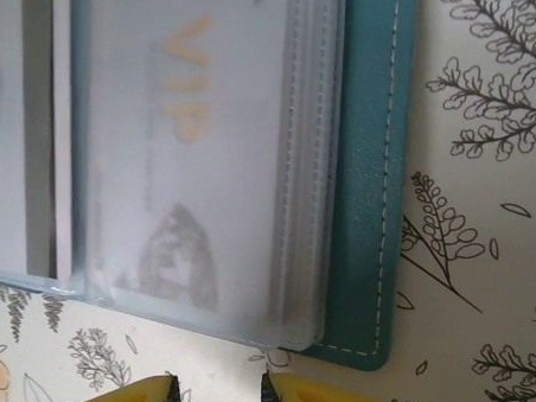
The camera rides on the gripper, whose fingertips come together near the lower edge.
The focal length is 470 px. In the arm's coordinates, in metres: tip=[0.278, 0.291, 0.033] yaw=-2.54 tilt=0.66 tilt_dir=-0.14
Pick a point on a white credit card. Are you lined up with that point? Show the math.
White credit card: pixel (190, 65)
Going straight down, the gripper lands at: (261, 367)
Offset right in the picture: about -0.008 m
Offset up in the picture: about 0.068 m
Picture right, in the arm's axes = (cos(yaw), sin(yaw)) = (cos(-2.54), sin(-2.54)) = (-0.824, -0.566)
Picture up, in the arm's axes = (-sin(yaw), cos(yaw)) = (0.566, -0.824)
Move = offset right * picture right + offset up * picture up = -0.008 * (-0.824, -0.566) + 0.068 * (0.566, -0.824) = (0.045, -0.052) m
Target = tip + move = (0.278, 0.291) + (0.045, -0.052) = (0.323, 0.239) m
Distance to move = sqrt(0.045^2 + (-0.052)^2) = 0.069 m
Lined up (within 0.02 m)? 0.069 >= 0.02, so no
